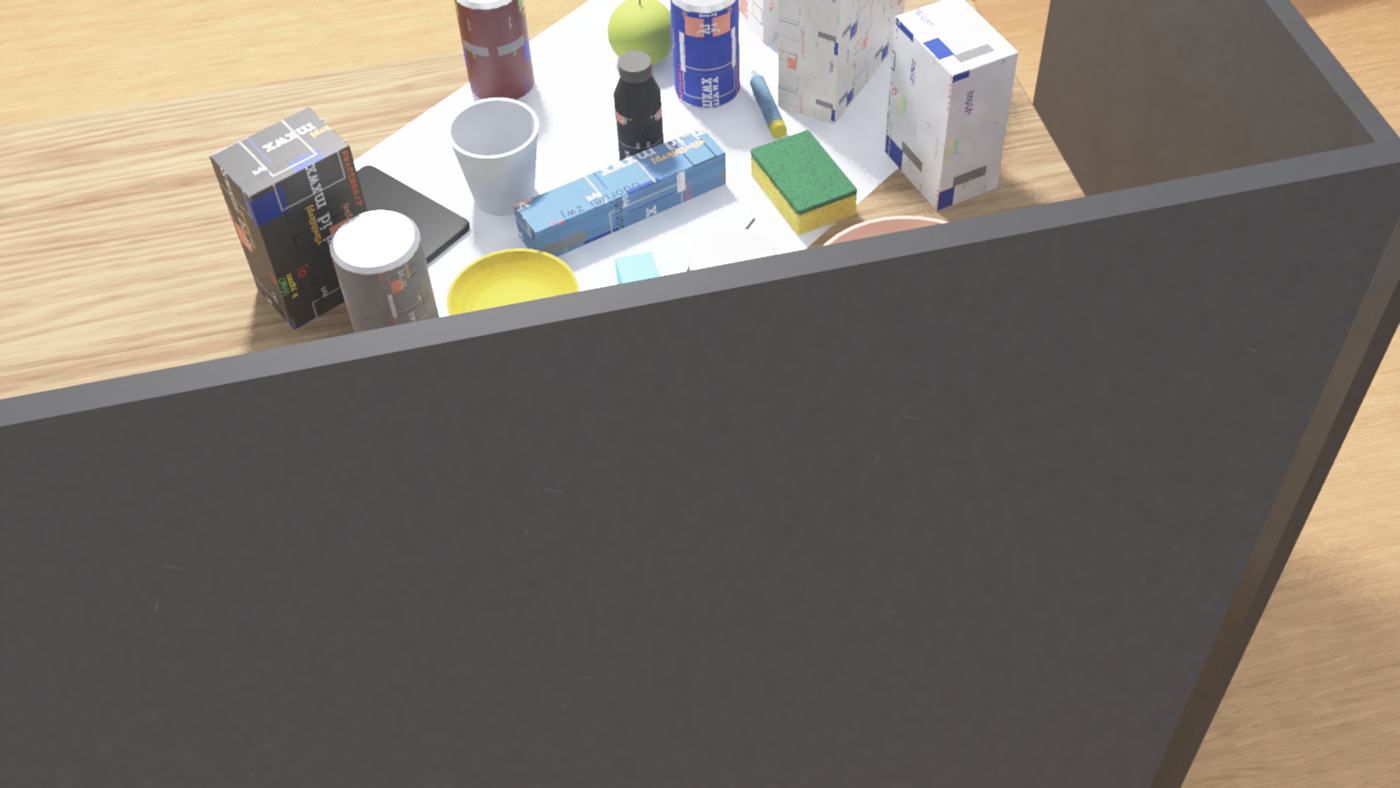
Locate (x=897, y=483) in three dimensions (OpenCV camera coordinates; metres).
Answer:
(0.137, 0.062, 1.066)

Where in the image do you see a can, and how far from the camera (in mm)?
[383, 271], 1243 mm

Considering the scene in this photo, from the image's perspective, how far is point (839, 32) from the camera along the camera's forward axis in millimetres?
1418

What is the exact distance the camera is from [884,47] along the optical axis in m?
1.548

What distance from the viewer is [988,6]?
3019 mm

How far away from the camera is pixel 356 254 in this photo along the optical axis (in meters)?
1.251

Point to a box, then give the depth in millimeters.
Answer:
(949,101), 1321 millimeters

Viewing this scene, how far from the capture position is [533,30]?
3015 mm

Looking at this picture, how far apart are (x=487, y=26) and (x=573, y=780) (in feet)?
2.306

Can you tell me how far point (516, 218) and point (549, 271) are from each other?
6.7cm

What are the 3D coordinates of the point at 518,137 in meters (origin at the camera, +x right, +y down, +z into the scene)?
(-0.170, -0.240, 1.436)

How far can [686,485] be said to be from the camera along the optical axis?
101.2 centimetres

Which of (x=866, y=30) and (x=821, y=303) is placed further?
(x=866, y=30)

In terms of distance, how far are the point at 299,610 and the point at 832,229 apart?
0.625 metres

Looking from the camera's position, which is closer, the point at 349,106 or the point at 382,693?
the point at 382,693

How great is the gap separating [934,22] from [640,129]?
0.282 m

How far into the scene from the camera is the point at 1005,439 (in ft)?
3.463

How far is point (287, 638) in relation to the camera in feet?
3.410
